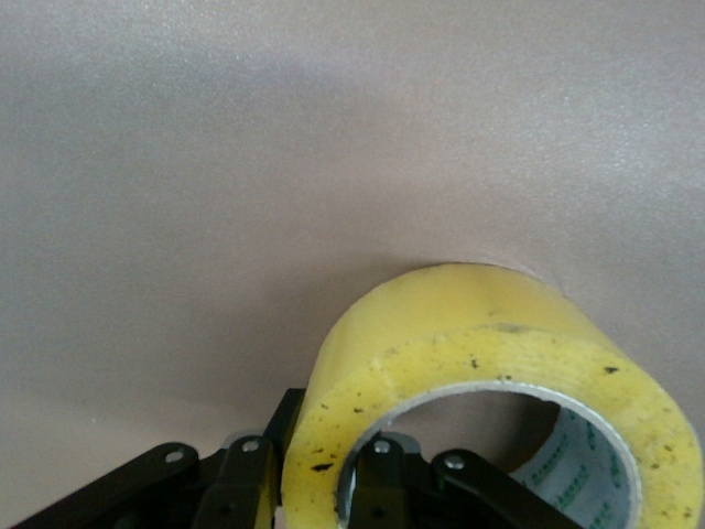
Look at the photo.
the tape near 485,331 depth (from camera) (millimeters) ... 99
lens-to-pixel 253,128 distance (millimeters) ... 134
distance from camera to pixel 672,209 (millimeters) ... 130
true distance pixel 672,209 to the tape near 485,331 (millimeters) ... 81
lens-to-pixel 455,57 distance (millimeters) ... 123
pixel 382,75 camera range (millimeters) ... 126
Euclidean pixel 253,128–pixel 292,311 (millimeters) ... 63
